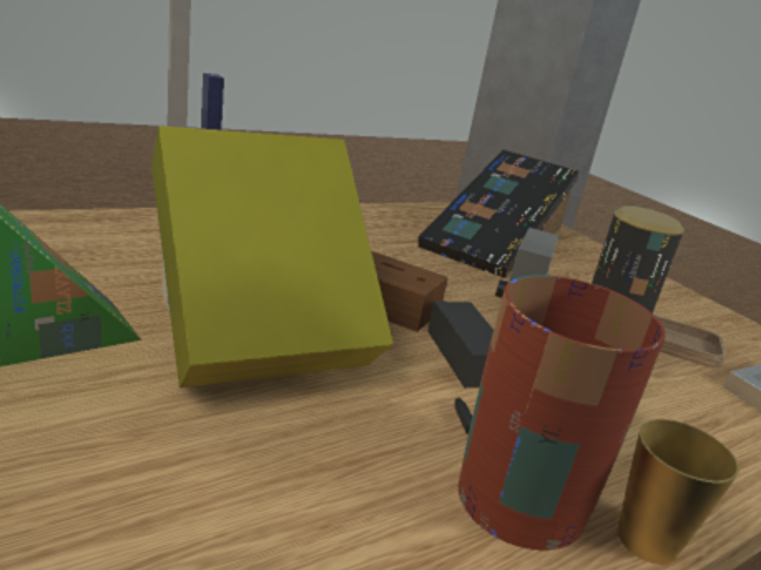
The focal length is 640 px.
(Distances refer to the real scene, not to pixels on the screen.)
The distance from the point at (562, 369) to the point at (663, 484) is 9 centimeters.
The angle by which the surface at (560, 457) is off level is 89°.
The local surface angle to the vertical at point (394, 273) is 89°.
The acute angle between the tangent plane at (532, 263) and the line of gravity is 1°.
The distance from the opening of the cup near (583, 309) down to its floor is 12 centimeters.
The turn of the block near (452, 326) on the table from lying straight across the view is 75°.
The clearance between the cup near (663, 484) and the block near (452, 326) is 13 centimeters.
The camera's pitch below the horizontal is 24°.
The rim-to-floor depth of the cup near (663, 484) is 6 centimeters.
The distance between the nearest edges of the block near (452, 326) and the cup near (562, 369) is 7 centimeters.
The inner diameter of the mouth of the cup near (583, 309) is 8 centimeters.
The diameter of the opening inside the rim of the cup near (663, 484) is 5 centimeters.
